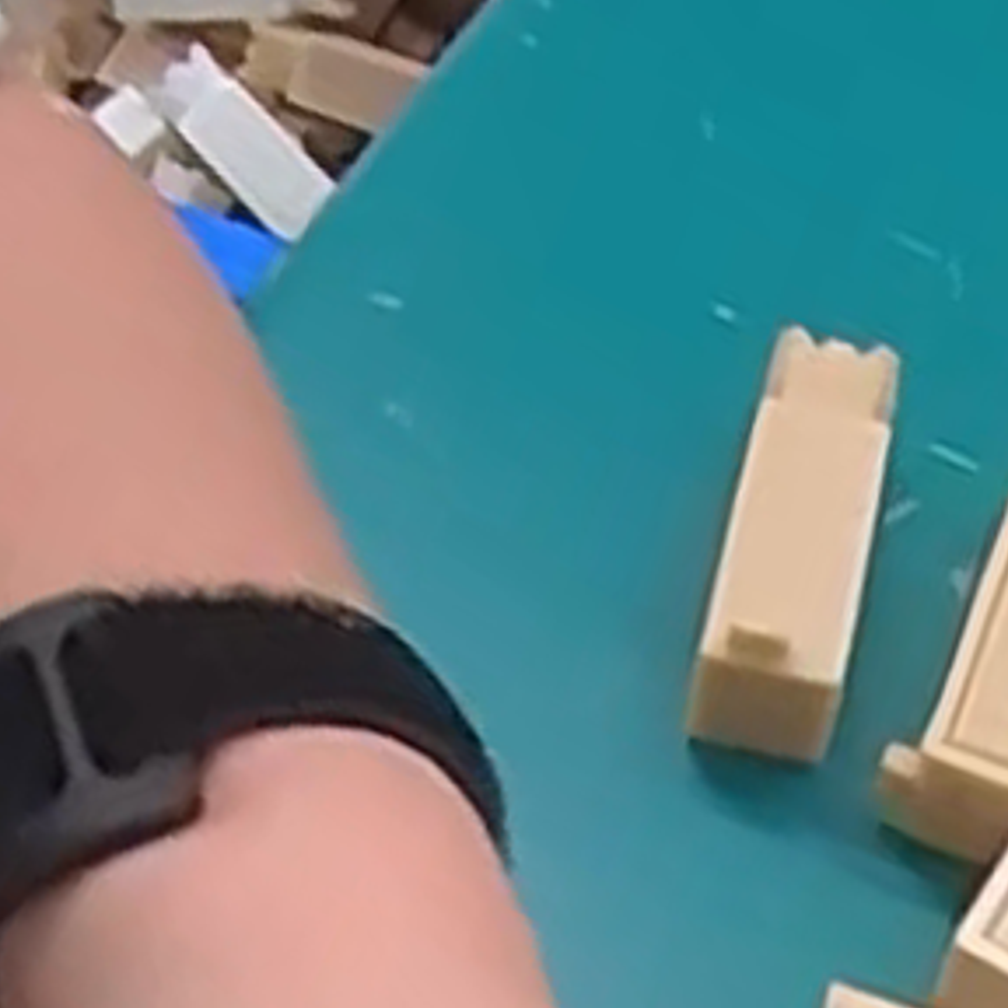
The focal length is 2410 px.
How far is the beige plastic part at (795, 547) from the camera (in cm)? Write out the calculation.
Edges: (844, 341), (753, 755)
Real span ~ 5.9 cm
Span in pixels = sqrt((844 - 753)**2 + (755 - 341)**2) = 424 px
Depth = focal length * real span / span in pixels = 2410 * 5.9 / 424 = 33.5 cm
